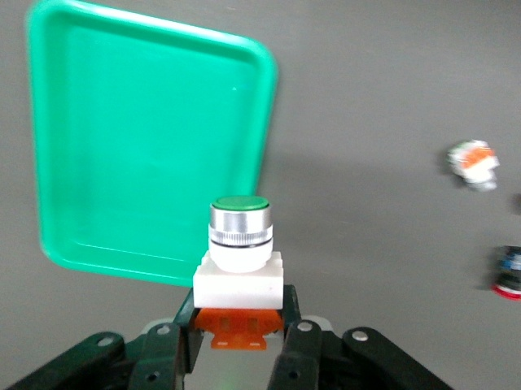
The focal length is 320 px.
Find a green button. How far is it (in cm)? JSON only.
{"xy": [232, 203], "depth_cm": 13.3}
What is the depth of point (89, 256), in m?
0.44
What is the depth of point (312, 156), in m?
0.41
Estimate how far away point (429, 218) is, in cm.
44.8
